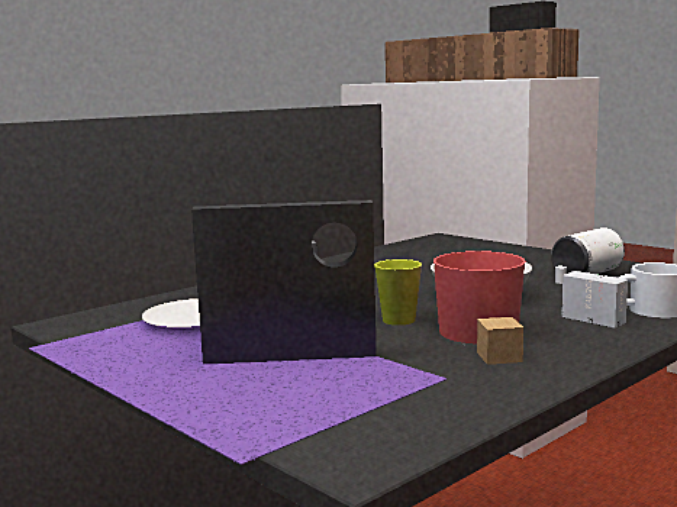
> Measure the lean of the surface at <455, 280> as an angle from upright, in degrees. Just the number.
4
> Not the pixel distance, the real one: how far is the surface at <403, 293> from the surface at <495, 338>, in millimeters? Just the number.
187
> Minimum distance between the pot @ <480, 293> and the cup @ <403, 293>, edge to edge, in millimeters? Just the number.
29
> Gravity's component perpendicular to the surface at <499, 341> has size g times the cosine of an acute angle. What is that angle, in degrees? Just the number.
90
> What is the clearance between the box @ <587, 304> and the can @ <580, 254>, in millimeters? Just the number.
173
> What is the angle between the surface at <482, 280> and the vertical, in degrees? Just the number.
4
